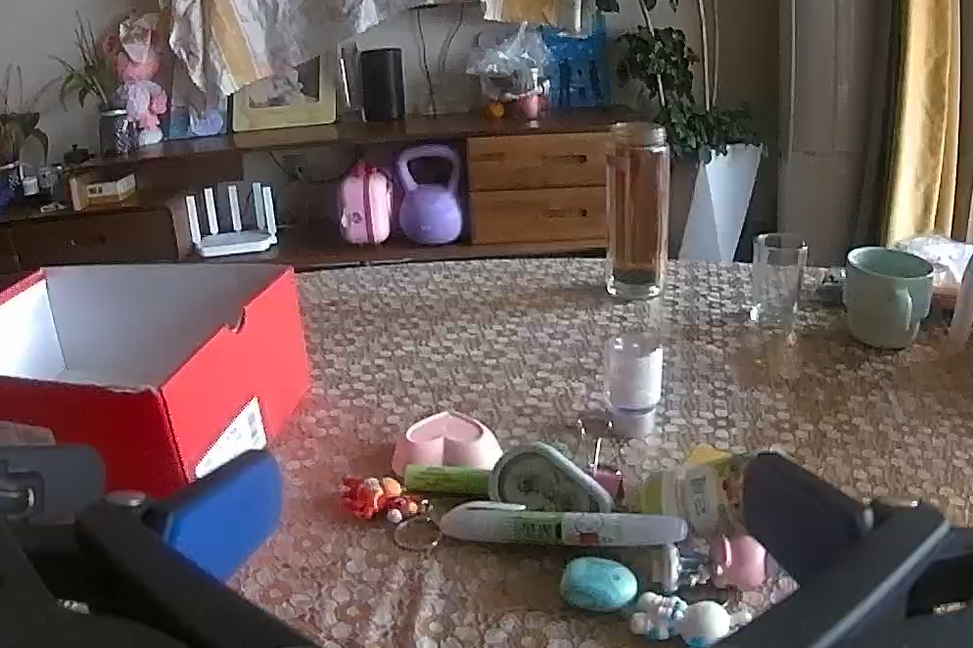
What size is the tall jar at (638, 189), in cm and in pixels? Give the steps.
Physical span ~ 18.1 cm
Opposite edges: (635, 299), (640, 123)
Apparent span = sqrt((640 - 635)**2 + (299 - 123)**2) = 176 px
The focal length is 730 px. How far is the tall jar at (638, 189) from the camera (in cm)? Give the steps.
Distance = focal length * physical span / apparent span = 730 * 18.1 / 176 = 75.1 cm
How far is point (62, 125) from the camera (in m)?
2.043
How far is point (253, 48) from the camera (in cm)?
195.6
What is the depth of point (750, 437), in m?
0.499
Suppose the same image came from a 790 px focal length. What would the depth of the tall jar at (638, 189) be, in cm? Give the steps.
Distance = focal length * physical span / apparent span = 790 * 18.1 / 176 = 81.2 cm
